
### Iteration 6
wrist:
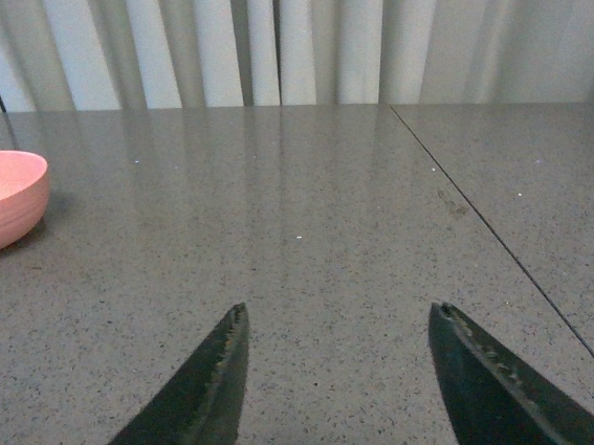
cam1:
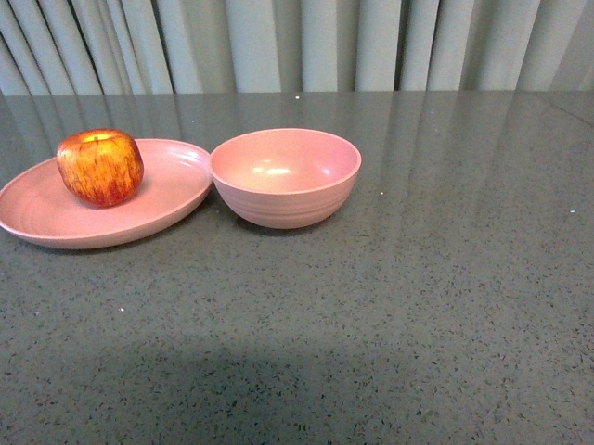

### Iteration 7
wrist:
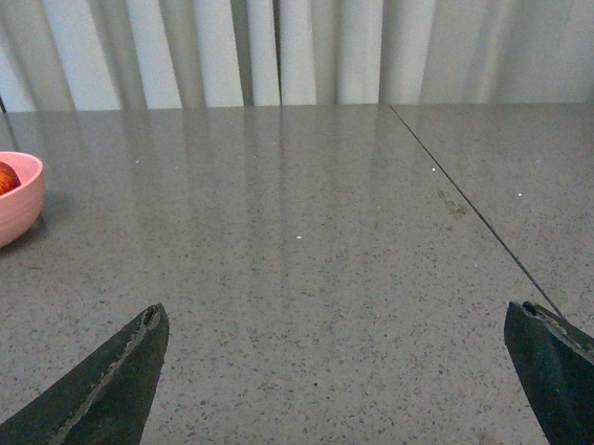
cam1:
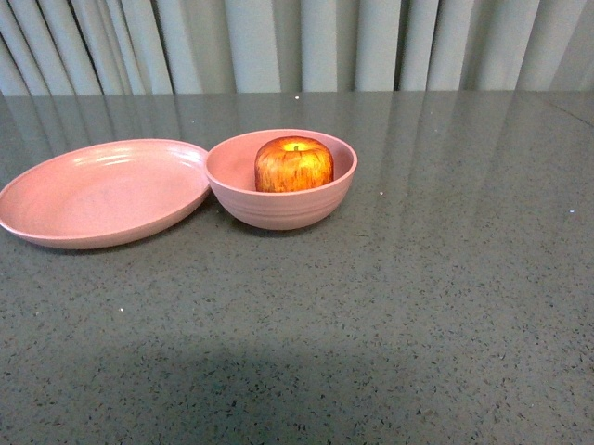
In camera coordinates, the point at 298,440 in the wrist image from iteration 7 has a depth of 8.1 in.
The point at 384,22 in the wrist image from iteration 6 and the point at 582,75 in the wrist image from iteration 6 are 14.4 in apart.
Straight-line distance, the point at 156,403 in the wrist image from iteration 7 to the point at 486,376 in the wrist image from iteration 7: 7.2 in.
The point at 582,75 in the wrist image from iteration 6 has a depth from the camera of 28.9 in.
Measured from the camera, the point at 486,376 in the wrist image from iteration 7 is 9.3 in away.
